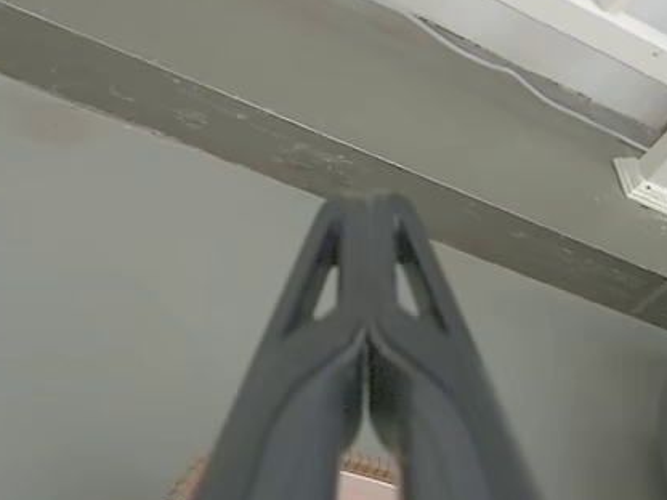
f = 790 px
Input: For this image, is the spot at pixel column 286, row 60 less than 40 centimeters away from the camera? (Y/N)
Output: N.
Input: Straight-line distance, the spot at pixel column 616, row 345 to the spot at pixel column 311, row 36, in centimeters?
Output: 46.2 centimeters.
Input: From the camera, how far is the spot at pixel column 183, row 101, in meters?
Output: 0.699 meters.
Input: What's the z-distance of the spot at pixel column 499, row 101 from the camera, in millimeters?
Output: 918 millimeters.
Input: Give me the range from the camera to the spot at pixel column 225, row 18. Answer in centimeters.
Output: 77.1 centimeters.
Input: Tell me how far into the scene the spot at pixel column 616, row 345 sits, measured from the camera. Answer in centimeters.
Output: 84.0 centimeters.
